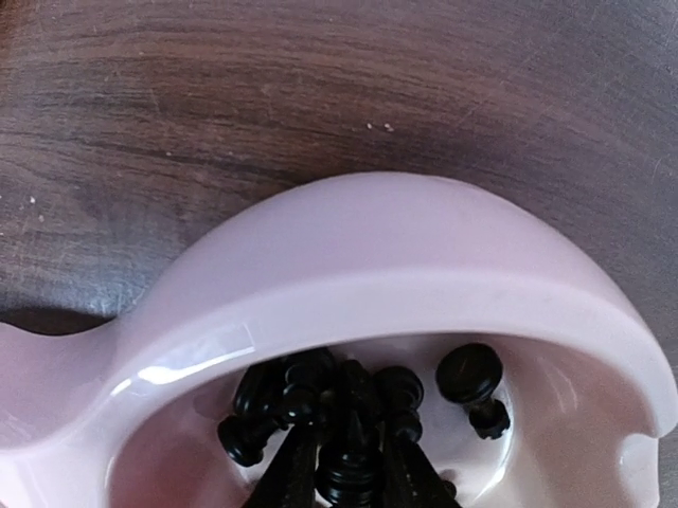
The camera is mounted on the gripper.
Question: Do you think point 232,329 or point 95,266 is closer to the camera?
Options: point 95,266 | point 232,329
Answer: point 232,329

Question: Do you think point 85,297 or point 384,270 is closer to the camera?
Options: point 384,270 | point 85,297
Answer: point 384,270

Question: What depth does the camera see point 560,58 at?
Options: 8.2 centimeters | 2.4 centimeters | 4.4 centimeters | 1.3 centimeters
Answer: 8.2 centimeters

Question: distance point 560,58 and point 384,270
Options: 18.5 centimeters | 4.7 centimeters | 9.3 centimeters | 2.4 centimeters
Answer: 9.3 centimeters

Question: What is the depth value of point 55,222?
Options: 8.8 centimeters | 4.7 centimeters | 16.6 centimeters | 31.2 centimeters
Answer: 8.8 centimeters

Question: Tell me the distance from the viewpoint to point 168,140.
Options: 20.7 centimeters | 13.3 centimeters | 5.5 centimeters | 8.5 centimeters
Answer: 8.5 centimeters

